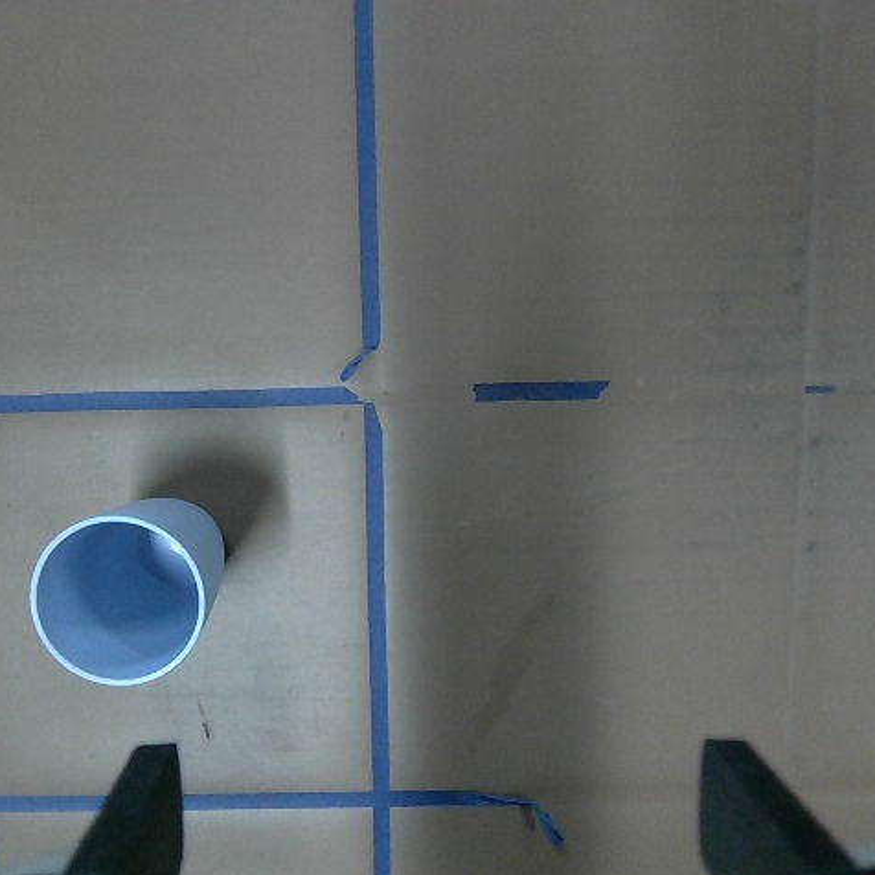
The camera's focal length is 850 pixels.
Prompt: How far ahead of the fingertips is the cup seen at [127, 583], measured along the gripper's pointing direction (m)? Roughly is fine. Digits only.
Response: 0.31

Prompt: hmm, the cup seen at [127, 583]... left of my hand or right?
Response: left

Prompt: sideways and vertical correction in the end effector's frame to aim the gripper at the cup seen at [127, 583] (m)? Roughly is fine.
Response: 0.15 to the left, 0.05 down

